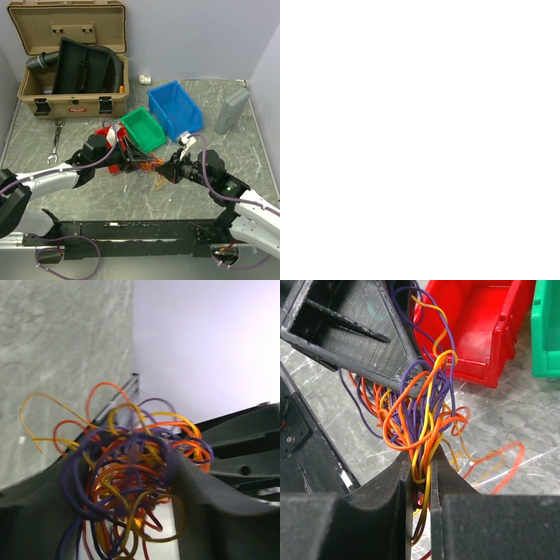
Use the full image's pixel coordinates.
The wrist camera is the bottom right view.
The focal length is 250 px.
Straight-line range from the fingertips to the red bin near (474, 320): 0.29 m.
